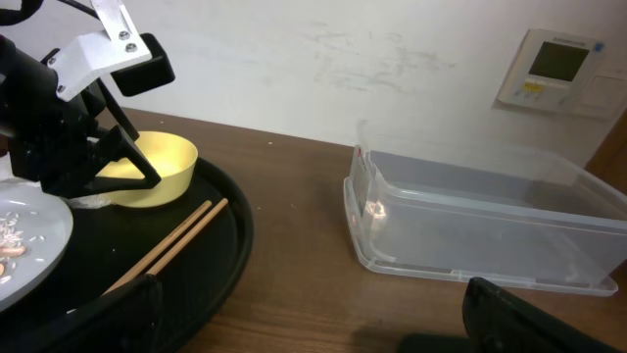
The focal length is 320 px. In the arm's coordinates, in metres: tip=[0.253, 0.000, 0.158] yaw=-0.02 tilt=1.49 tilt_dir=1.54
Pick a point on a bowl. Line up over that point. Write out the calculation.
Bowl: pixel (170, 152)
Spot straight below the gripper: below the image
Error right in the image ~ -0.167 m
Error up in the image ~ 0.311 m
Image right, in the arm's axes = (cos(yaw), sin(yaw)) = (cos(-0.02), sin(-0.02)) = (1.000, -0.020)
Image up, in the arm's axes = (-sin(yaw), cos(yaw)) = (0.020, 1.000)
Move = error right * image right + error up * image up = -0.167 * (1.000, -0.020) + 0.311 * (0.020, 1.000) = (-0.161, 0.314) m
Target = tip + move = (0.253, 0.000) + (-0.161, 0.314) = (0.092, 0.314) m
Distance to move = sqrt((-0.161)**2 + 0.314**2) = 0.353 m
Lined up already (within 0.02 m)? 0.353 >= 0.02, so no
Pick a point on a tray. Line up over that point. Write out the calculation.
Tray: pixel (119, 231)
Spot straight below the gripper: below the image
Error right in the image ~ -0.174 m
Error up in the image ~ 0.187 m
Image right, in the arm's axes = (cos(yaw), sin(yaw)) = (cos(-0.02), sin(-0.02)) = (1.000, -0.020)
Image up, in the arm's axes = (-sin(yaw), cos(yaw)) = (0.020, 1.000)
Move = error right * image right + error up * image up = -0.174 * (1.000, -0.020) + 0.187 * (0.020, 1.000) = (-0.170, 0.190) m
Target = tip + move = (0.253, 0.000) + (-0.170, 0.190) = (0.083, 0.190) m
Distance to move = sqrt((-0.170)**2 + 0.190**2) = 0.255 m
Lined up already (within 0.02 m)? 0.255 >= 0.02, so no
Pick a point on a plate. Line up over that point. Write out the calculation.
Plate: pixel (40, 215)
Spot straight below the gripper: below the image
Error right in the image ~ -0.250 m
Error up in the image ~ 0.187 m
Image right, in the arm's axes = (cos(yaw), sin(yaw)) = (cos(-0.02), sin(-0.02)) = (1.000, -0.020)
Image up, in the arm's axes = (-sin(yaw), cos(yaw)) = (0.020, 1.000)
Move = error right * image right + error up * image up = -0.250 * (1.000, -0.020) + 0.187 * (0.020, 1.000) = (-0.246, 0.192) m
Target = tip + move = (0.253, 0.000) + (-0.246, 0.192) = (0.007, 0.192) m
Distance to move = sqrt((-0.246)**2 + 0.192**2) = 0.312 m
Lined up already (within 0.02 m)? 0.312 >= 0.02, so no
